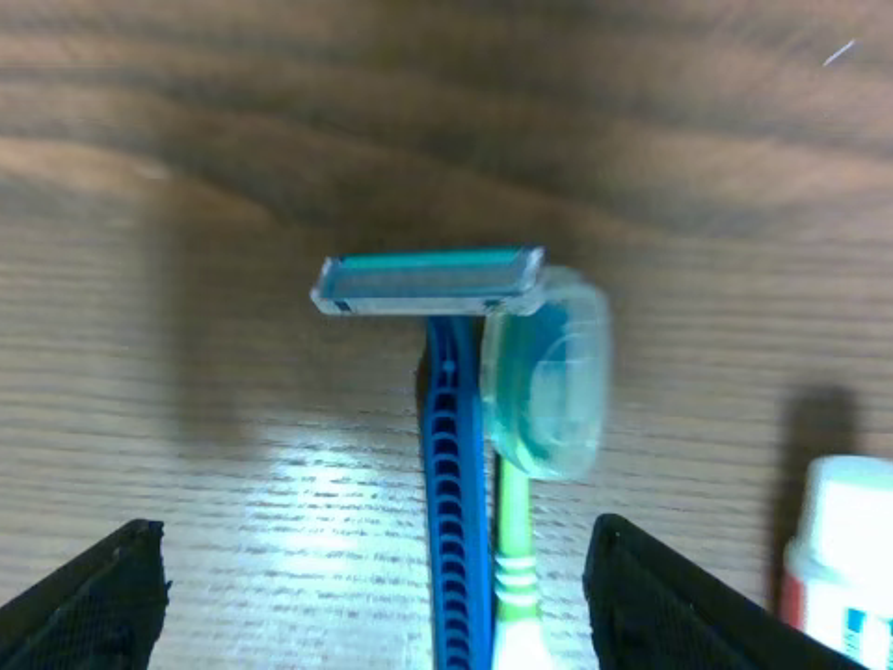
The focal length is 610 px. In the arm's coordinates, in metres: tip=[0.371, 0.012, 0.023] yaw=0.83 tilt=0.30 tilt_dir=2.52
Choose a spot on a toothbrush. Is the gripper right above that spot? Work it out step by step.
Toothbrush: pixel (519, 592)
Spot straight below the gripper: (362, 465)
Error right in the image ~ 0.034 m
Error up in the image ~ -0.027 m
Image right, in the arm's axes = (cos(yaw), sin(yaw)) = (cos(0.83), sin(0.83)) = (0.675, 0.738)
Image up, in the arm's axes = (-sin(yaw), cos(yaw)) = (-0.738, 0.675)
Move = error right * image right + error up * image up = 0.034 * (0.675, 0.738) + (-0.027) * (-0.738, 0.675) = (0.043, 0.007) m
Target = tip + move = (0.371, 0.012) + (0.043, 0.007) = (0.414, 0.019) m
Distance to move = sqrt(0.043**2 + 0.007**2) = 0.044 m
Lined up (within 0.02 m)? 0.044 >= 0.02, so no
